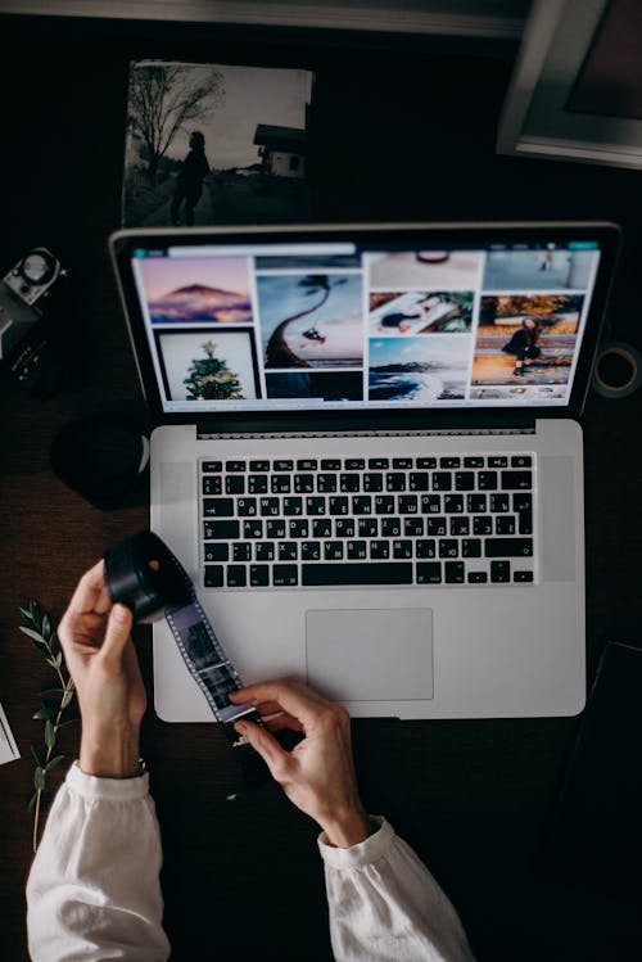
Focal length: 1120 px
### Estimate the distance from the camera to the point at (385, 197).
94.6 cm

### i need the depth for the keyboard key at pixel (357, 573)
91.0 cm

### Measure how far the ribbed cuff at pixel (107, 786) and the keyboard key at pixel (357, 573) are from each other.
26.2 cm

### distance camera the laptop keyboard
91.1 cm

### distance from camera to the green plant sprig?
92.5 cm

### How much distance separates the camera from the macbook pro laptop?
91.4 cm

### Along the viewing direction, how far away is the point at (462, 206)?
94.3 cm

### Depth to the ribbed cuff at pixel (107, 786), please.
88.7 cm

